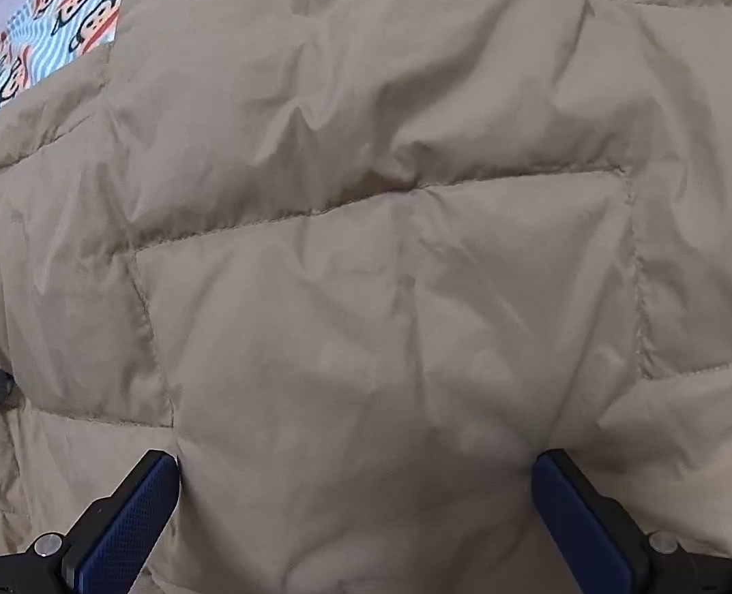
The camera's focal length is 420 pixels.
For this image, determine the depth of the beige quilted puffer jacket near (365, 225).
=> about 11.6 cm
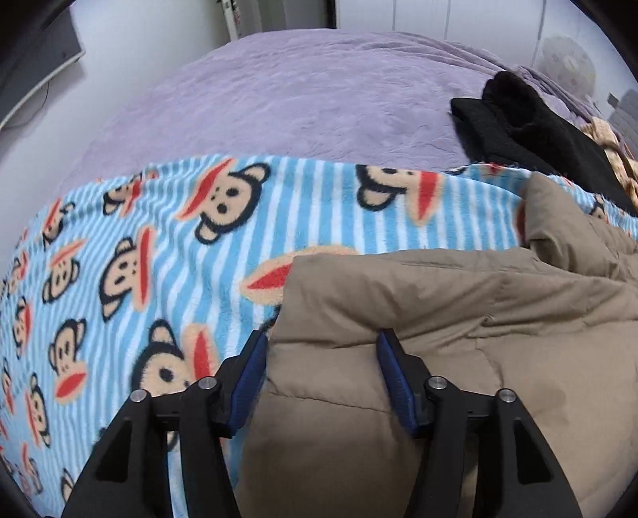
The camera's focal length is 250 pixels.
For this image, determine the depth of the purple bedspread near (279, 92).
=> about 31.8 cm
